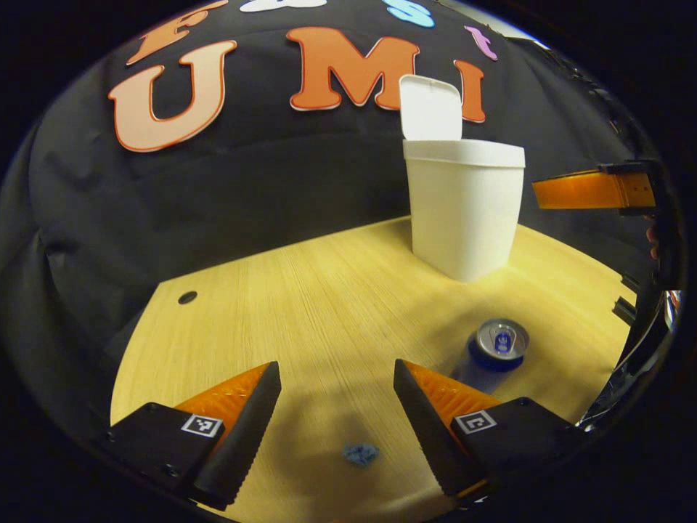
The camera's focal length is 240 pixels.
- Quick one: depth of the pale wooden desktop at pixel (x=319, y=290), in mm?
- 414 mm
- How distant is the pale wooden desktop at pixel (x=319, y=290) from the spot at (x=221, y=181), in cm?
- 35.9 cm
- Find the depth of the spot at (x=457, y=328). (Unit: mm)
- 295 mm
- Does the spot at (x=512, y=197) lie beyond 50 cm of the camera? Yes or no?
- No
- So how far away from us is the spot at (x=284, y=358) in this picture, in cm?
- 27.9 cm
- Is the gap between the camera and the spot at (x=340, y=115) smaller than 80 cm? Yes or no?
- Yes
